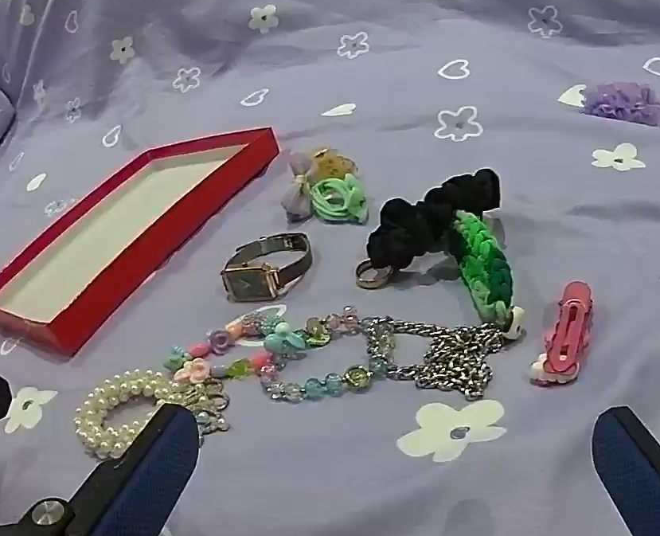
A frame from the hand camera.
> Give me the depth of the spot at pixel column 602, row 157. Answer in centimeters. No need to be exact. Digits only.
33
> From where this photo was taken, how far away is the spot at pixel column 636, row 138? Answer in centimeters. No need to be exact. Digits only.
32
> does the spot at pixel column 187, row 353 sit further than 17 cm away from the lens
Yes
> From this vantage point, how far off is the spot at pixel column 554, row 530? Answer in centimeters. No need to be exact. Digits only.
13
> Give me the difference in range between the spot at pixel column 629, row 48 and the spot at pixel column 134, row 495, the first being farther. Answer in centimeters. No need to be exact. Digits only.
38
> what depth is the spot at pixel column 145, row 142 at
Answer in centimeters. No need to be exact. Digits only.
61
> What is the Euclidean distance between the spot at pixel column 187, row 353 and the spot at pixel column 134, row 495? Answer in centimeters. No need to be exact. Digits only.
19
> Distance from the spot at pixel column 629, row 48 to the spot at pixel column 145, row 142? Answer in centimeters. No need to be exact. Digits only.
62
